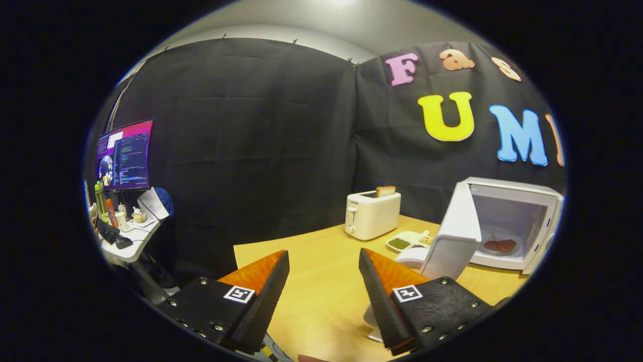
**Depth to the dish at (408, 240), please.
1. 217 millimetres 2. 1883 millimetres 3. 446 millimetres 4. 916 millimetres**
3.

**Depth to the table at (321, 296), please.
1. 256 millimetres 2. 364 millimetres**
1.

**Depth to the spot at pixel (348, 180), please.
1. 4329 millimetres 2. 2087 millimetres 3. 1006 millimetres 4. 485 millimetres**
3.

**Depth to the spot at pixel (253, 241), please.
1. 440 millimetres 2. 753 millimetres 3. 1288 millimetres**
2.

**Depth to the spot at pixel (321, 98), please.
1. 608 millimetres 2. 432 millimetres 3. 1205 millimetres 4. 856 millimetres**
4.

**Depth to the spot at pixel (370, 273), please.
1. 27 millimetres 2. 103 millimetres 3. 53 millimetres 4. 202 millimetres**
2.

